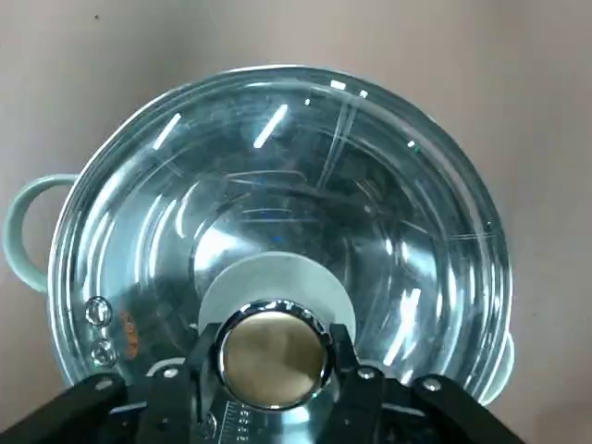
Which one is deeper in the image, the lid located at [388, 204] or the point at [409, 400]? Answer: The lid located at [388, 204].
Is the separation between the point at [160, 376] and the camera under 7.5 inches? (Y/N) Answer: Y.
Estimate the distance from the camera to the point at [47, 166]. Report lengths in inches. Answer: Approx. 12.1 inches.
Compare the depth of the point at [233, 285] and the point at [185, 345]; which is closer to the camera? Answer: The point at [233, 285].
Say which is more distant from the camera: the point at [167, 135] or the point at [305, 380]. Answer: The point at [167, 135].
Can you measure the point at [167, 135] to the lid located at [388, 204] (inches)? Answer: Approx. 4.7 inches.
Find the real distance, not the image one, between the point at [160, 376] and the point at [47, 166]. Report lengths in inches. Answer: Approx. 11.2 inches.
